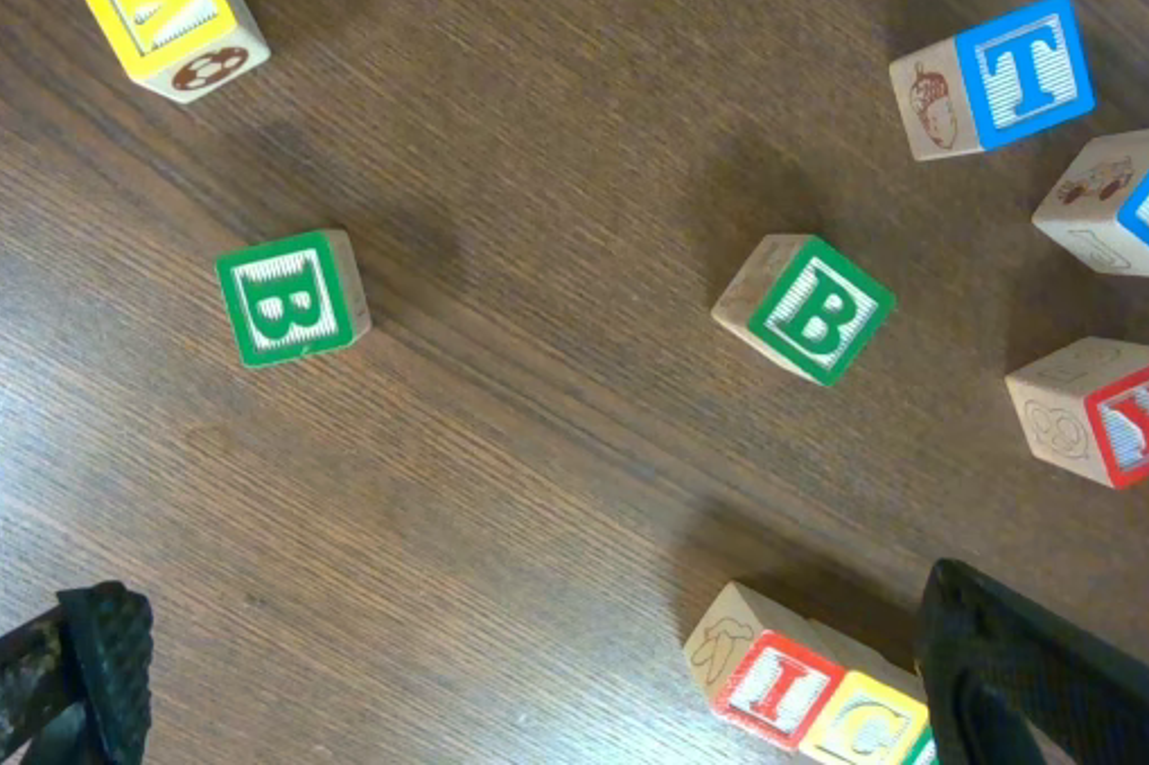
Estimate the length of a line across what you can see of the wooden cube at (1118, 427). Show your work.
True span ≈ 4.3 cm
Opposite edges: (1084, 341), (1139, 480)
Span in pixels = √((1139 - 1084)² + (480 - 341)²) = 149 px
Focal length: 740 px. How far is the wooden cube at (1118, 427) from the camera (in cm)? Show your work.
Depth = focal length · true span / span in pixels = 740 · 4.3 / 149 = 21.4 cm
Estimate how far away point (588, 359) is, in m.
0.223
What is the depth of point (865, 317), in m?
0.193
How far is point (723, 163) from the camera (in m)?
0.214
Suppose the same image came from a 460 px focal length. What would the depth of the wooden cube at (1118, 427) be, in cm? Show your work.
Depth = focal length · true span / span in pixels = 460 · 4.3 / 149 = 13.3 cm
